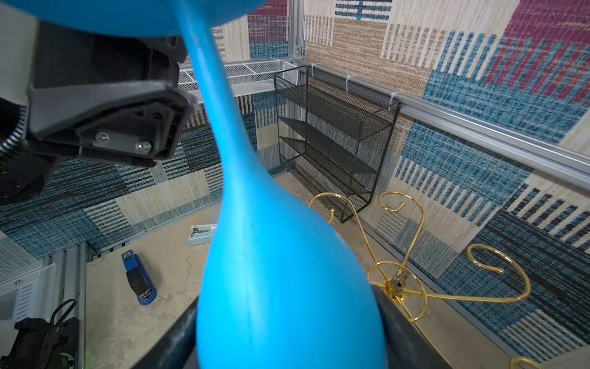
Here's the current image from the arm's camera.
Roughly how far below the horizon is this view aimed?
40°
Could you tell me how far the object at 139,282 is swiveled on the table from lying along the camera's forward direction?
47°
